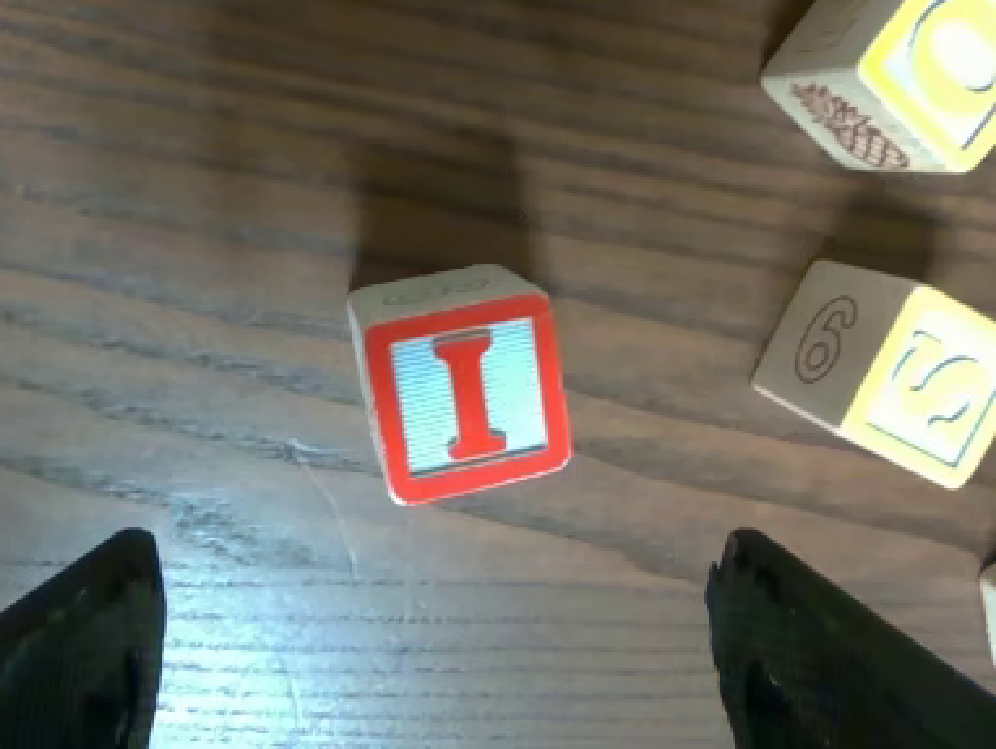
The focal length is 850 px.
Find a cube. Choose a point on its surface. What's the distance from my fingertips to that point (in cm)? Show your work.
Where the fingertips would meet: at (421, 580), depth ≈ 9.5 cm
Cube: at (887, 361), depth ≈ 14.4 cm
Forward = object depth - fingertip depth = 14.4 - 9.5 = 4.9 cm
Right of the fingertips ≈ 7.9 cm
Down from the fingertips ≈ -2.0 cm
Distance = √(forward² + right² + down²) = √(4.9² + 7.9² + (-2.0)²) = 9.5 cm
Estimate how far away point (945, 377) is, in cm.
14.7
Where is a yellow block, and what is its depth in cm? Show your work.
Position in the image: (952, 361)
Edges: (899, 464), (979, 314)
Size in pixels = √((979 - 899)² + (464 - 314)²) = 170 px
Actual size ≈ 2.9 cm
Depth = focal length · actual size / size in pixels = 850 · 2.9 / 170 = 14.5 cm
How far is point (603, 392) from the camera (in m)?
0.169
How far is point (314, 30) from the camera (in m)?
0.148
